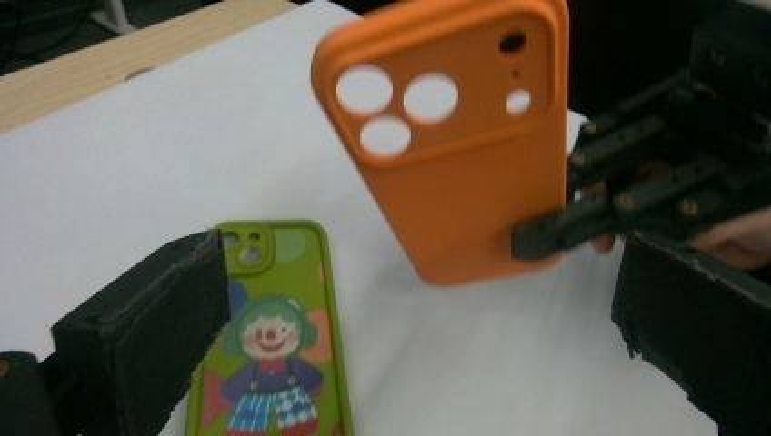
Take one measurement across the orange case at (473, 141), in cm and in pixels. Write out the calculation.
True span ≈ 7.6 cm
Edges: (344, 141), (564, 141)
Span in pixels = 564 - 344 = 220 px
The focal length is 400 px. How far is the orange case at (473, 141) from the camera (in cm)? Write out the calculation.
Distance = focal length × true span / span in pixels = 400 × 7.6 / 220 = 13.8 cm
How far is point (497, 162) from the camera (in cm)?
14.4
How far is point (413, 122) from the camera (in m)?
0.13
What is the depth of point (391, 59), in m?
0.11
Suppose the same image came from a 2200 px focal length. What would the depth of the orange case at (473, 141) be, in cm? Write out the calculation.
Distance = focal length × true span / span in pixels = 2200 × 7.6 / 220 = 76.0 cm
